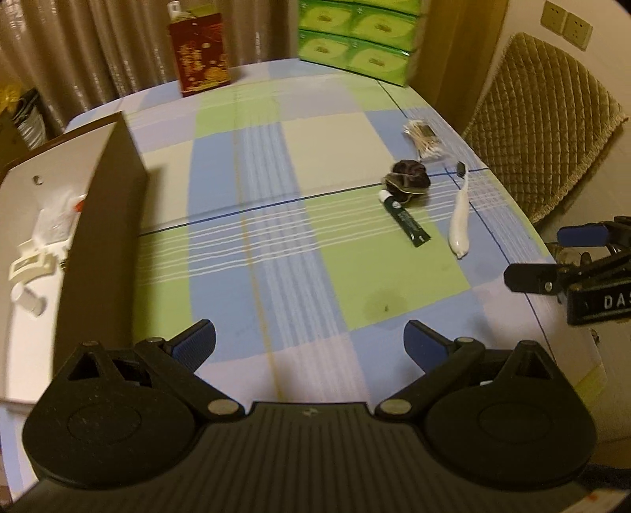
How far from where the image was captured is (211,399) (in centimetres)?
6.2

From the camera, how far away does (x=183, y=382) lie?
0.224 ft

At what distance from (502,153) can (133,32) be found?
1.63 m

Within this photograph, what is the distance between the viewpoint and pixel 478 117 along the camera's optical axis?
0.78 meters

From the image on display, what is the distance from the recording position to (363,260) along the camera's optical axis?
1.016 ft

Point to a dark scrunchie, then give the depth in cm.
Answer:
(408, 180), 32.7 cm

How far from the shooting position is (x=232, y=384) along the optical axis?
0.24 metres

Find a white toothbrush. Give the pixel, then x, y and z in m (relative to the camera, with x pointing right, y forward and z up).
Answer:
[460,215], at (0.187, 0.330, 0.045)

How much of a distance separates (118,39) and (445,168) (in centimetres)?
148.2

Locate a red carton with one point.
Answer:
(201,53)

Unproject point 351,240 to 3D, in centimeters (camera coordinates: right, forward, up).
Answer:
(4.6, 32.4, 1.2)

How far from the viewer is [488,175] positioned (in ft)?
1.29

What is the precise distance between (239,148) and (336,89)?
9.81 inches

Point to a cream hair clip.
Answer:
[33, 262]

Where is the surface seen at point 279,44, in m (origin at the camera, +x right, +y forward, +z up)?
(-0.158, 1.238, 1.068)

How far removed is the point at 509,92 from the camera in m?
0.63

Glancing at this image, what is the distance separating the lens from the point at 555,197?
57.2 cm

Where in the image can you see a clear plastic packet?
(55, 217)

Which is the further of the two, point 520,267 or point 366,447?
point 520,267

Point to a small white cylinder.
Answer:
[29, 302]

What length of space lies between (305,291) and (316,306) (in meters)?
0.02

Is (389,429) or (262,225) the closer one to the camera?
(389,429)

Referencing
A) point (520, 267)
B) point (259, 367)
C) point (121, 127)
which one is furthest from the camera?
point (121, 127)
